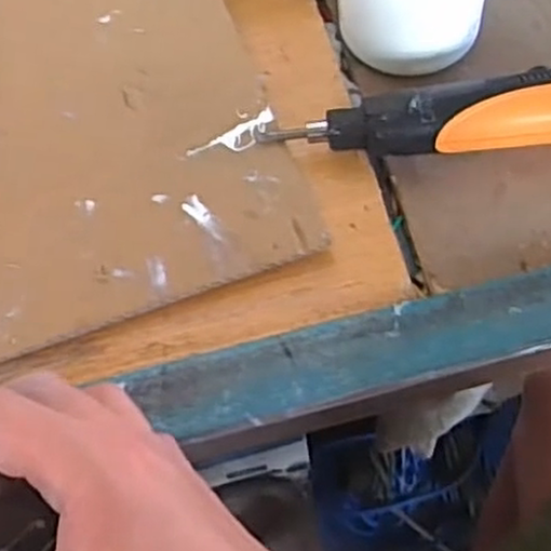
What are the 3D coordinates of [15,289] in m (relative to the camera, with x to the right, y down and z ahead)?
(-0.139, 0.006, 0.424)

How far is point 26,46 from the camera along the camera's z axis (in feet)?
1.621

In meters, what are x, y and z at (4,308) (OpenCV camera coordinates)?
(-0.143, 0.016, 0.419)

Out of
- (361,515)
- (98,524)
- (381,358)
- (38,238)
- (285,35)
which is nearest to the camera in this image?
(98,524)

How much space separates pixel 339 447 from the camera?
1033 mm

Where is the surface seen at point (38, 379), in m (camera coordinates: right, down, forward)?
(-0.083, 0.035, 0.280)

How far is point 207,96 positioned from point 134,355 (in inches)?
6.37

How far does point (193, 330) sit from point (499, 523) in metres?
0.362

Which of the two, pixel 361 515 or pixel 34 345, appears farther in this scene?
pixel 361 515

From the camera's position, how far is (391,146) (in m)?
0.427

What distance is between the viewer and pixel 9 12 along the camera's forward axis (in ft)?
1.668

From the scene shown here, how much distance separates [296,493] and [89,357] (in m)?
0.740

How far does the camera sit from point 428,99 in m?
0.420

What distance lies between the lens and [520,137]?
42.6 cm

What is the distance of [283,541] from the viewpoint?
1092mm

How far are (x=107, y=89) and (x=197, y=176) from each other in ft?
0.301

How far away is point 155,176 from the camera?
44.3 cm

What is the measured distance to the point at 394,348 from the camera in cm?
39.7

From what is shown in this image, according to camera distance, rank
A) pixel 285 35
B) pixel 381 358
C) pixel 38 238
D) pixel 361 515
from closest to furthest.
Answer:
pixel 381 358
pixel 38 238
pixel 285 35
pixel 361 515

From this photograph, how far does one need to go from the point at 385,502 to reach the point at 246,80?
0.759 m

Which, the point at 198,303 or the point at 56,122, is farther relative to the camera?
the point at 56,122

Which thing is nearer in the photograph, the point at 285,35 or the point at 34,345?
the point at 34,345

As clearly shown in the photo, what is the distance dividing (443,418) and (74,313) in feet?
1.942
